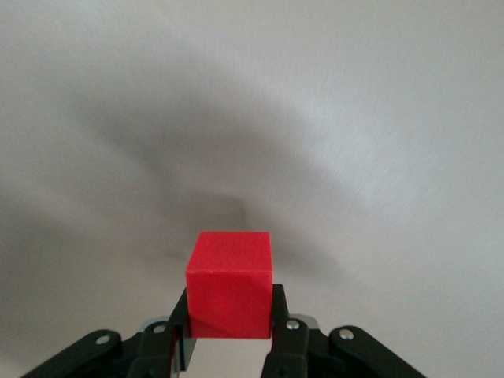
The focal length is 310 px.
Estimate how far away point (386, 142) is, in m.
0.19
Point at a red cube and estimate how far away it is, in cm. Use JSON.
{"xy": [230, 267], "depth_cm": 12.1}
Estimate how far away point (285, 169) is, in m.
0.20
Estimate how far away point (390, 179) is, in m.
0.19
